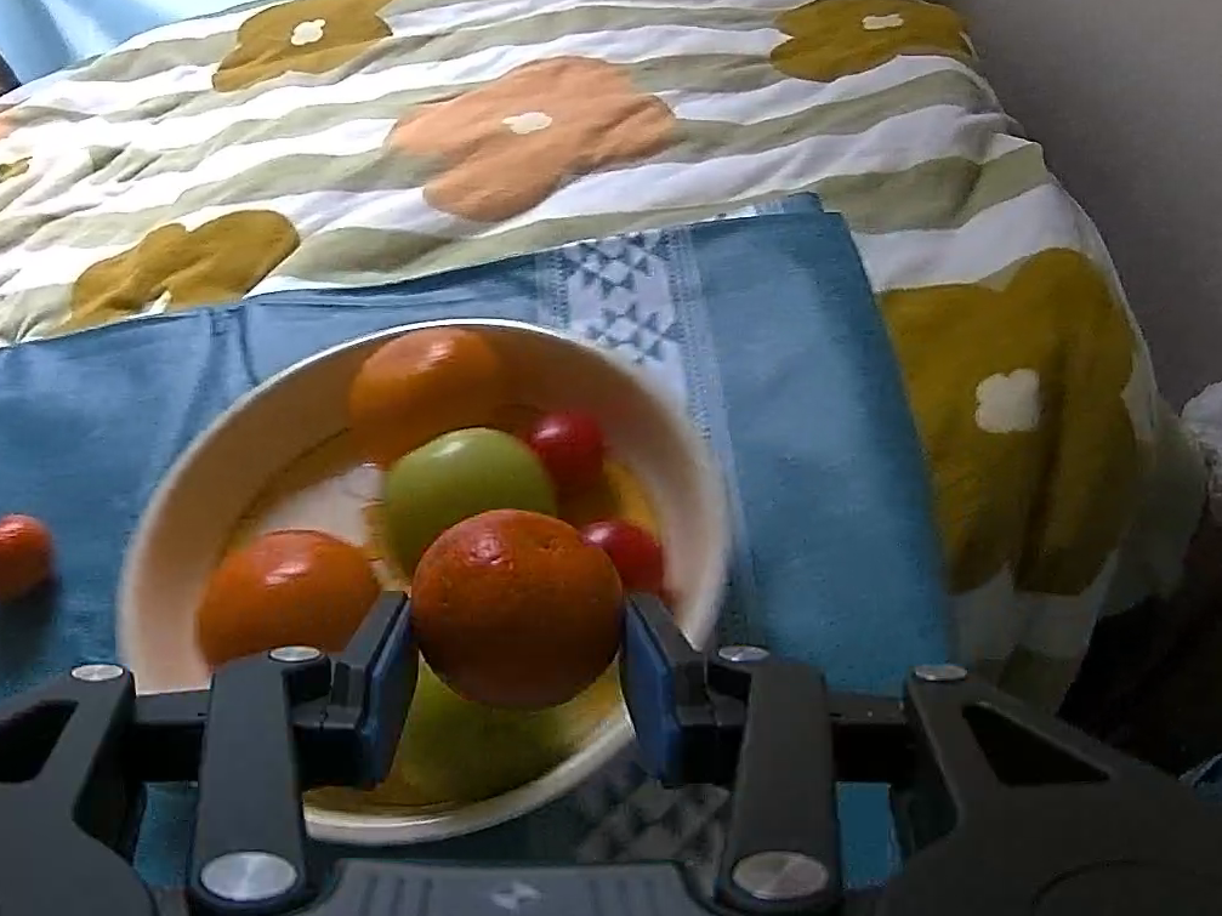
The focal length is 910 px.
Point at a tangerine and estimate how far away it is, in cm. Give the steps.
Pixel: (515, 604)
Edges: (412, 602), (620, 618)
Size in pixels = sqrt((620 - 412)**2 + (618 - 602)**2) = 209 px
Physical size ~ 3.1 cm
Depth = focal length * physical size / size in pixels = 910 * 3.1 / 209 = 13.5 cm
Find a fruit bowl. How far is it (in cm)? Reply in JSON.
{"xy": [279, 461], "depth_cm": 34.7}
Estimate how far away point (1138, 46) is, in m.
0.701
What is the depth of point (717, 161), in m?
0.792
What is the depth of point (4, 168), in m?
1.077
